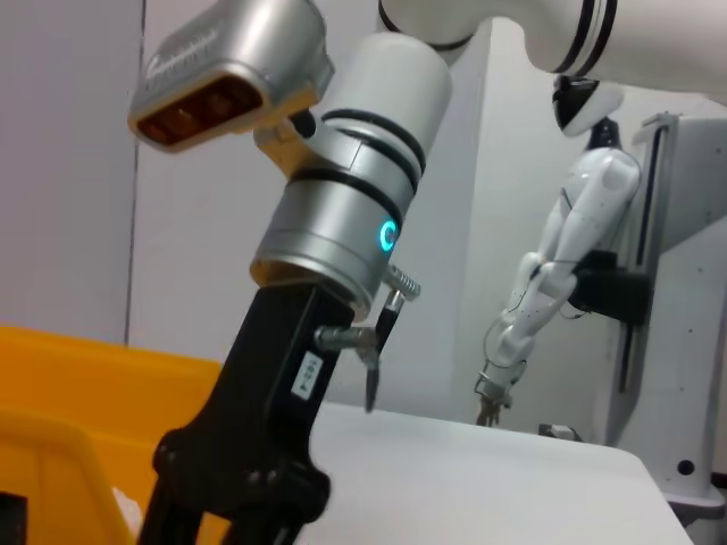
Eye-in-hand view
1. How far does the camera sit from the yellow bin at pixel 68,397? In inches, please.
18.8 in
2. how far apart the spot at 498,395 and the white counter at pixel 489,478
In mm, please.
1431 mm
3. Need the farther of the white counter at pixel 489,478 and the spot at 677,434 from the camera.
the spot at 677,434
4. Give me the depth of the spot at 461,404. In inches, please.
107.1 in
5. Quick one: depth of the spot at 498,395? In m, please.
2.016 m
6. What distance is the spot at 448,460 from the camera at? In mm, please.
661 mm
